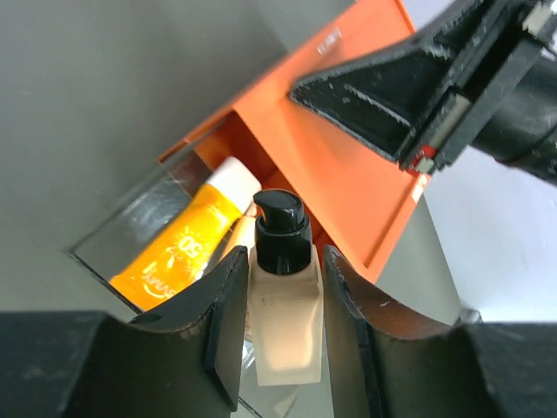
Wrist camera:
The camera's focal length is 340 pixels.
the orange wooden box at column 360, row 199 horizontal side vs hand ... Right
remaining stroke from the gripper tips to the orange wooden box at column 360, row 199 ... 3.7 inches
